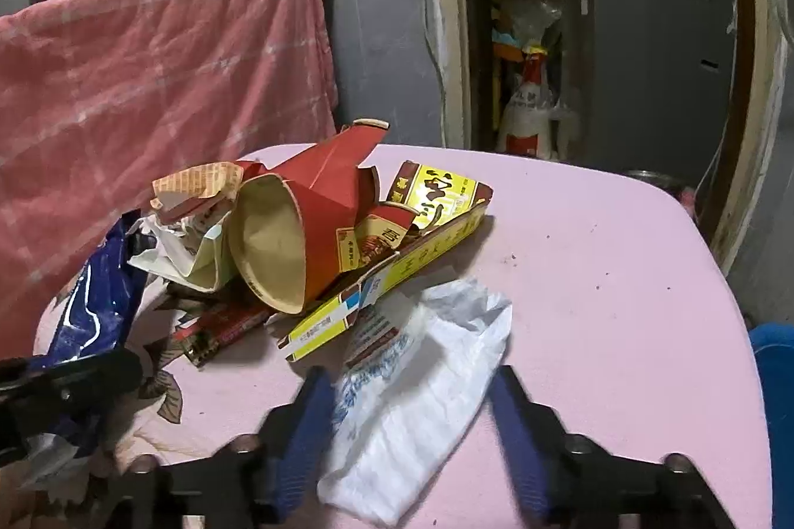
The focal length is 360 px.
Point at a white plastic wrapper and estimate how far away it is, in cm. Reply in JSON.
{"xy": [450, 356], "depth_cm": 11.6}
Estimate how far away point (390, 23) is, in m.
0.58
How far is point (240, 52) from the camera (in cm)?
37.4
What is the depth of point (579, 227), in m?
0.20
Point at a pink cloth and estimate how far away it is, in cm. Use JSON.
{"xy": [221, 74], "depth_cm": 35.6}
